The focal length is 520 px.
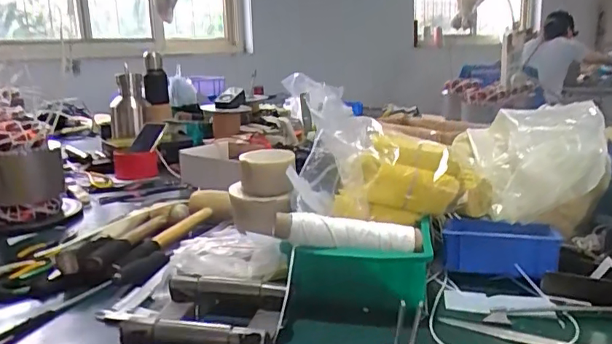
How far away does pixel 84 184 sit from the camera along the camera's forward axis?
116.9 cm

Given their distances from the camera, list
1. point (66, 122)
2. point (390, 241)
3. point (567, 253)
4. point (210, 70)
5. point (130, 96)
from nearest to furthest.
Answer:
point (390, 241), point (567, 253), point (130, 96), point (66, 122), point (210, 70)

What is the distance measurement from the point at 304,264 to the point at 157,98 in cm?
117.6

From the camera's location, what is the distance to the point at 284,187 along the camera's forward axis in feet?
2.262

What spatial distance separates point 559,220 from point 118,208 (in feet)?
2.623

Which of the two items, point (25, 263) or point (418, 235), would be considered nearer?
point (418, 235)

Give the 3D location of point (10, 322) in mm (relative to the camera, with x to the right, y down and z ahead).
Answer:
(-334, 170, 593)

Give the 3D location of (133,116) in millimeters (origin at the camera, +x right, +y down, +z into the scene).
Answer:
(-480, -155, 1463)

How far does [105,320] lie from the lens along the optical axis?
60.1 centimetres

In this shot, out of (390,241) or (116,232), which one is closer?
(390,241)

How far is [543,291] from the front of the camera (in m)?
0.635

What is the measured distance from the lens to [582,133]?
2.271 ft

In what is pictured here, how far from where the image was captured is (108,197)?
108.9cm

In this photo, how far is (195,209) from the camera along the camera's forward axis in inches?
35.79

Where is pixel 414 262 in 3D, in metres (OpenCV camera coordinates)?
(0.120, 0.100, 0.581)

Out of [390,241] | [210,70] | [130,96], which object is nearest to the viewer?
[390,241]

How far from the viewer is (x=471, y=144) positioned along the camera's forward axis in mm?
847

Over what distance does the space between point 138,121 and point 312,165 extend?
3.023 feet

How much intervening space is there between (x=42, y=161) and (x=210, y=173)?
1.100 ft

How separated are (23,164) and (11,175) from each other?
4.3 centimetres

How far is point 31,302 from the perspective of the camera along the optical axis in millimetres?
650

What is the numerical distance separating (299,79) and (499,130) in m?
1.025
